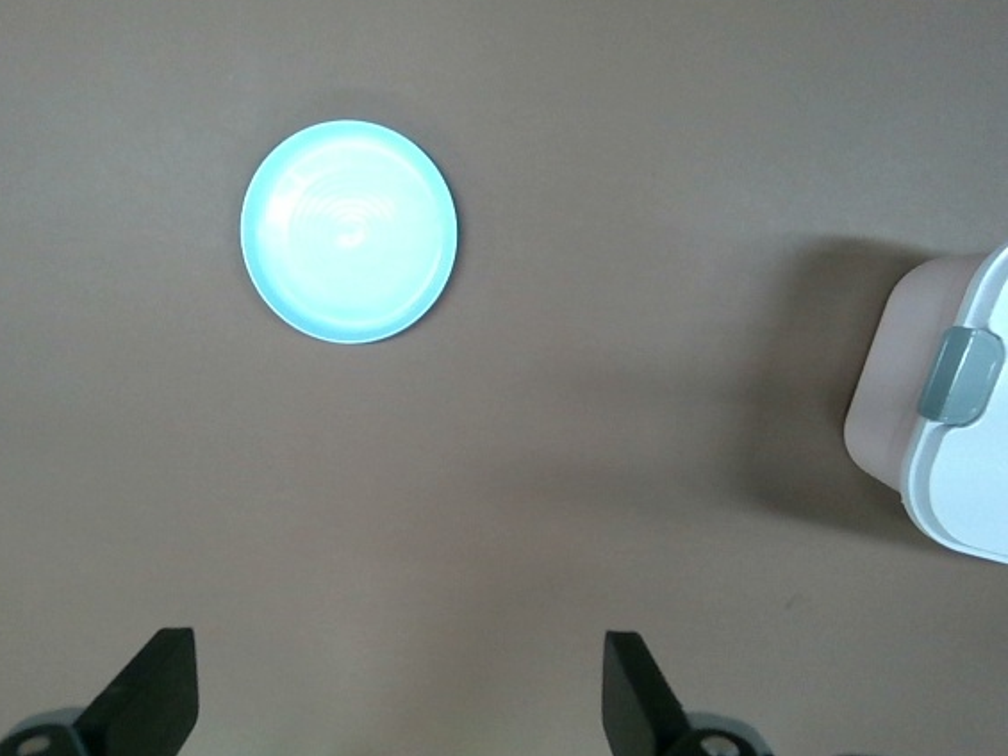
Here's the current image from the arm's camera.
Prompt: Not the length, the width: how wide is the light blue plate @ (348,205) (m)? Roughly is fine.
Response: 0.18 meters

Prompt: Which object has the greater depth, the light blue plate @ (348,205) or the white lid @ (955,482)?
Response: the light blue plate

